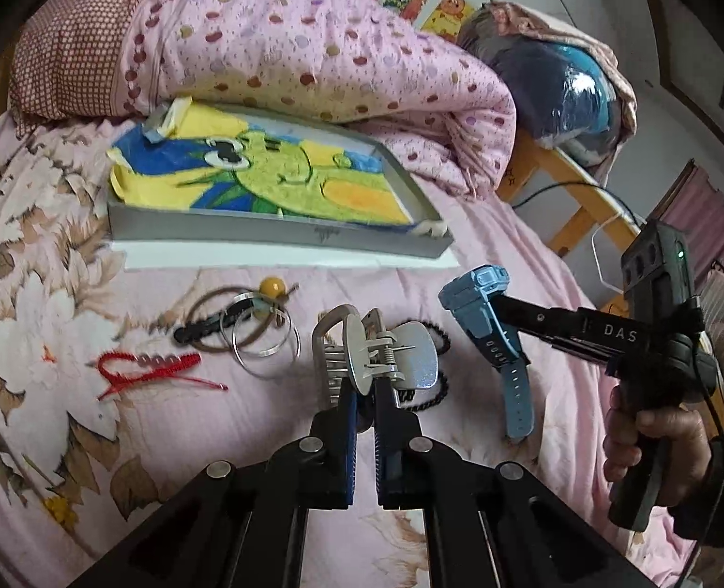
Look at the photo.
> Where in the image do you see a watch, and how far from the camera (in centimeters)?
(x=481, y=304), 16.8 cm
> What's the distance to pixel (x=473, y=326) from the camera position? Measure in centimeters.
17.6
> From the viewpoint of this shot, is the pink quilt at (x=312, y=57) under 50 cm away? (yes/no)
Yes.
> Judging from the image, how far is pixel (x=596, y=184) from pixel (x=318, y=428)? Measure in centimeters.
69.9
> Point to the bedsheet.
(x=167, y=429)
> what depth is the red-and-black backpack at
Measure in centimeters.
Can't see any red-and-black backpack.
